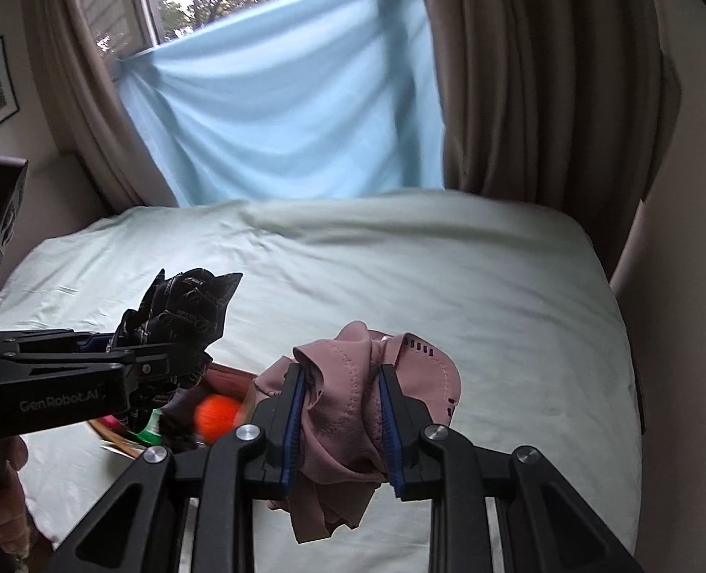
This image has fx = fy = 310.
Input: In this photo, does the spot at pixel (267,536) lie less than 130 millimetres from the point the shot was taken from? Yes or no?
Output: no
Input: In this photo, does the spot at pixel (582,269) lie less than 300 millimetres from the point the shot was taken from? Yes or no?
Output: no
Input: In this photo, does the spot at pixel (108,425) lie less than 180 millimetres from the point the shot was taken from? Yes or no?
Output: no
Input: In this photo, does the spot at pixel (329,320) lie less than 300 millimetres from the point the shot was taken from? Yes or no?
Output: no
